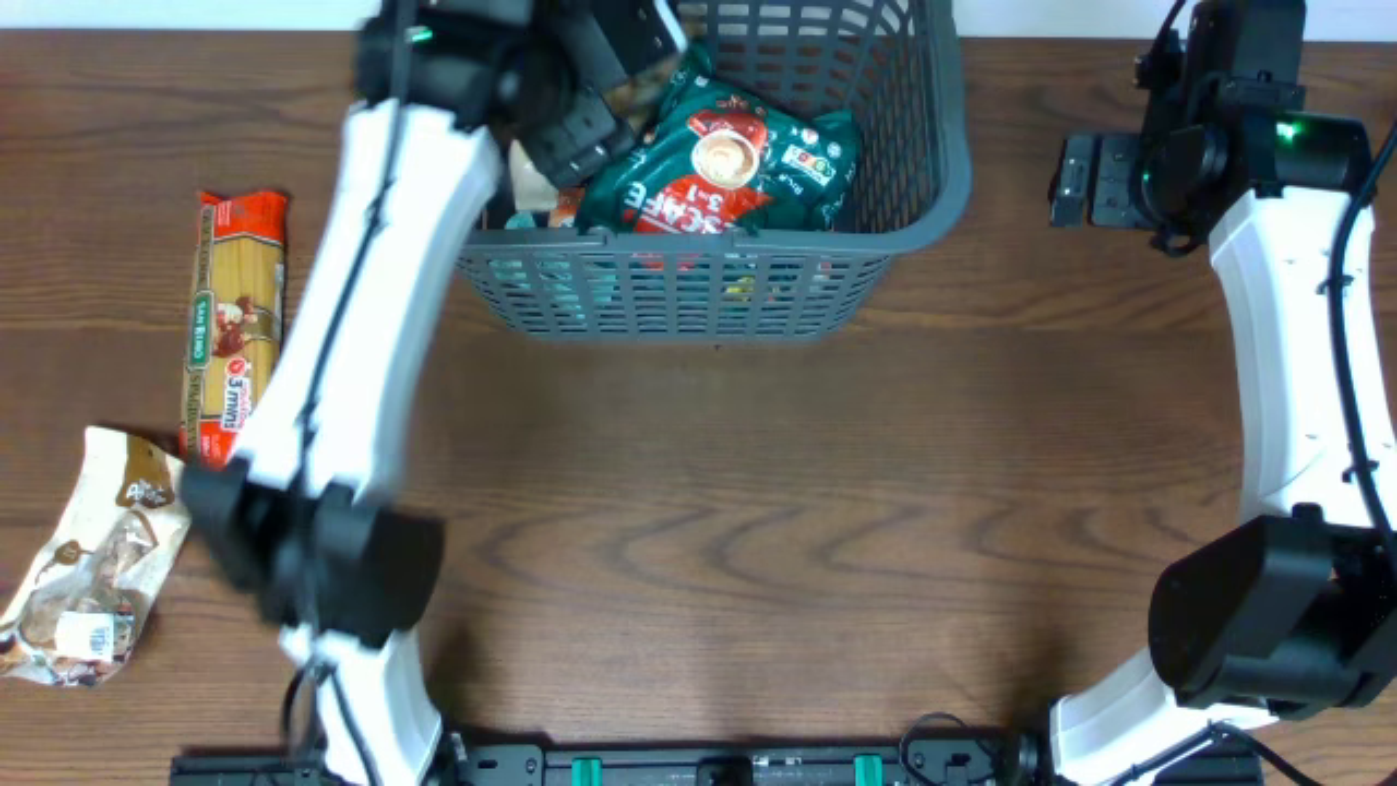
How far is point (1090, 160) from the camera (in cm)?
71.9
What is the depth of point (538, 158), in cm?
65.8
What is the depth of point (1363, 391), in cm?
45.9
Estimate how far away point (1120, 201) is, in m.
0.701
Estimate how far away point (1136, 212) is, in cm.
70.0
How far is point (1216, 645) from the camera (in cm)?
45.9
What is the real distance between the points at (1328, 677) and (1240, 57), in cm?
33.8
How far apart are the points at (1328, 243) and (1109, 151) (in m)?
0.229
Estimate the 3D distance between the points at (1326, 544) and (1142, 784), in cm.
29.7
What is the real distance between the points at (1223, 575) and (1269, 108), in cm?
28.2
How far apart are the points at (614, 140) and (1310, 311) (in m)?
0.423
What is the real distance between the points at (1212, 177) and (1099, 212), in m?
0.171
